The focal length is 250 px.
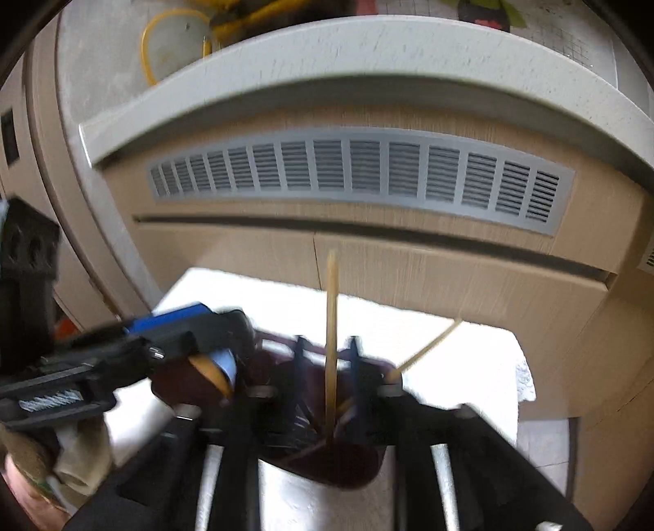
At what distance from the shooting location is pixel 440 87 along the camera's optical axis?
0.495ft

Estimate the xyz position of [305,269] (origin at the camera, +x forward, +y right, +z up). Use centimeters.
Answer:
(35.2, -2.7, 1.1)

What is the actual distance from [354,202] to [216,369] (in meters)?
0.21

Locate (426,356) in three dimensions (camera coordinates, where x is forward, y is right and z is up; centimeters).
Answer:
(26.8, 11.9, -9.4)

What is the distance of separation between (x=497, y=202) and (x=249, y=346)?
0.26 metres

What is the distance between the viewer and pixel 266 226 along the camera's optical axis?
33.2 cm

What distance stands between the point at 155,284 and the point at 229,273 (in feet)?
1.13

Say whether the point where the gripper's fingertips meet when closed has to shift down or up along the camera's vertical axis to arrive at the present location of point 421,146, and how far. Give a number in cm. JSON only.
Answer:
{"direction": "up", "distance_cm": 15.4}

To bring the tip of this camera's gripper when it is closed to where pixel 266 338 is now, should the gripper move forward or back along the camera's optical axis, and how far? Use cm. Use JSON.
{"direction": "forward", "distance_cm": 6.1}

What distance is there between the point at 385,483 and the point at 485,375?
0.544ft

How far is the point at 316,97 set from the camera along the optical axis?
0.633 ft

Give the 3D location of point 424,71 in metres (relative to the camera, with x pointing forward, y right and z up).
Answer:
(0.130, 0.075, 0.154)

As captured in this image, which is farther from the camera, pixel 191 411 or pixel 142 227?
pixel 142 227

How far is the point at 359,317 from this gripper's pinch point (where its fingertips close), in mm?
204

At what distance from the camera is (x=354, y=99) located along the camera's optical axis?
184 millimetres

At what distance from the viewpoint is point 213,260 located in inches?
16.29

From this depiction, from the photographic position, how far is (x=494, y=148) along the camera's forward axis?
0.17m

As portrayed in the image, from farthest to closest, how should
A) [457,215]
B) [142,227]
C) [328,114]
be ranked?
[142,227] > [457,215] > [328,114]

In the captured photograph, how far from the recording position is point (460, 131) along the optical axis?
0.17 metres

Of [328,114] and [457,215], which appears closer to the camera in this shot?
[328,114]

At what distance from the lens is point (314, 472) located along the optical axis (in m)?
0.11

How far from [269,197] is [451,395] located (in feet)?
1.01

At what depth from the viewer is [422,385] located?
243mm

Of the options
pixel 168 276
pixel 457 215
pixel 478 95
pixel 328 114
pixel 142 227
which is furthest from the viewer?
pixel 168 276

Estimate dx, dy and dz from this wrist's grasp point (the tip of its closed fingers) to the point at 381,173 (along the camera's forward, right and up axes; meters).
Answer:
(0.096, 0.053, 0.136)

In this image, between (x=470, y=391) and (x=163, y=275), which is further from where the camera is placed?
(x=163, y=275)

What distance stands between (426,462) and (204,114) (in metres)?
0.35
